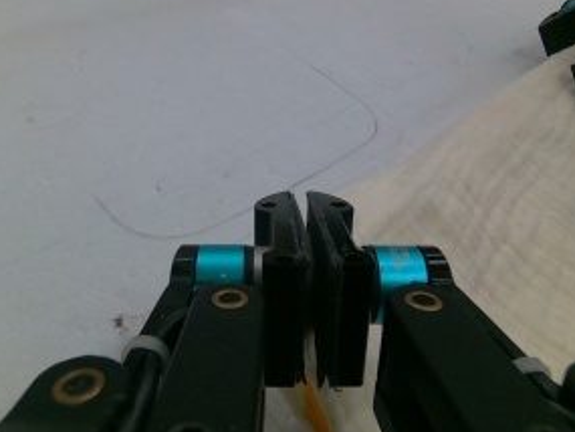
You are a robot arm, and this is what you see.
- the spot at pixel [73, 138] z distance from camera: 18.2 cm
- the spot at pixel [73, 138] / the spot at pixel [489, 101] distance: 21.5 cm
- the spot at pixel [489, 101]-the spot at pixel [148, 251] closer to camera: the spot at pixel [148, 251]
